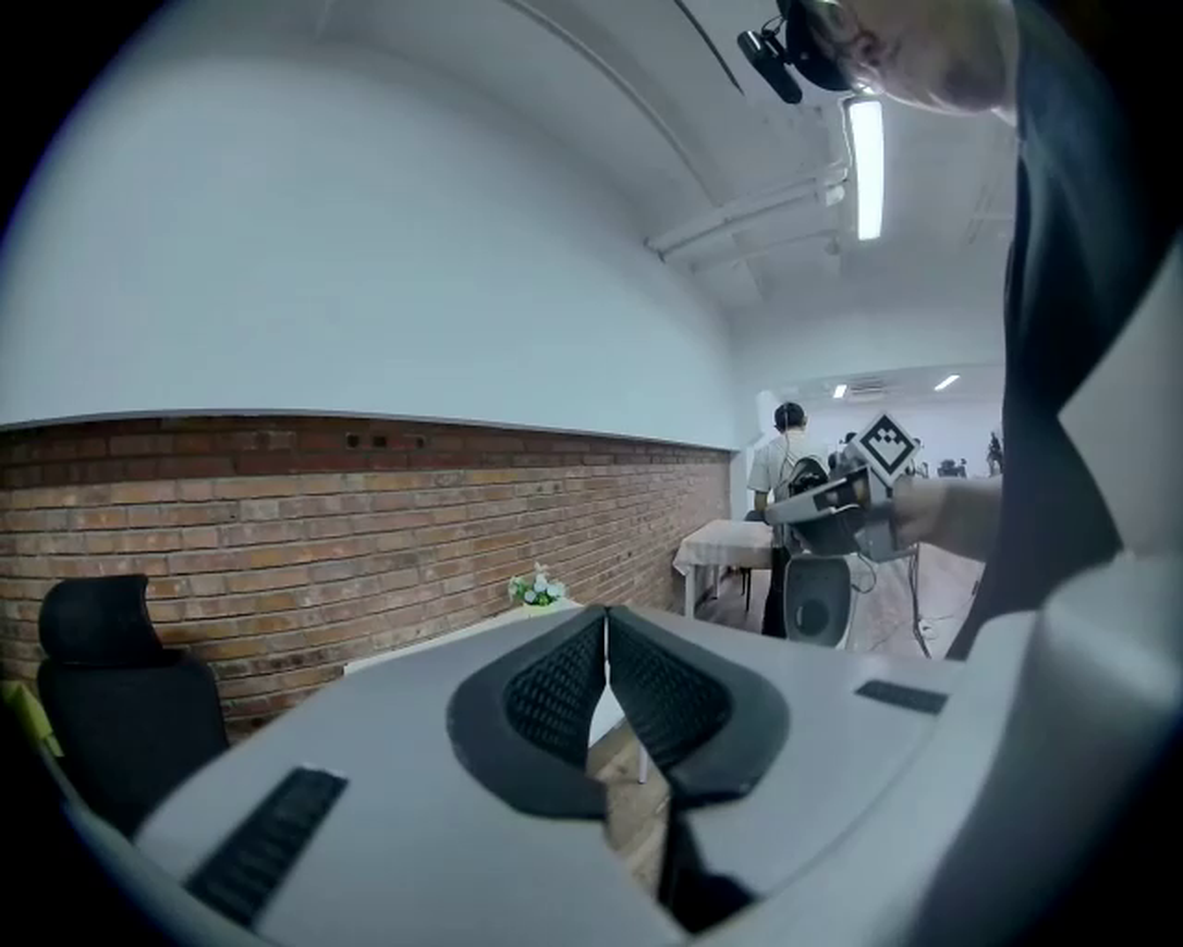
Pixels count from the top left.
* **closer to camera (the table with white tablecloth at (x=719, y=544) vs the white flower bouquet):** white flower bouquet
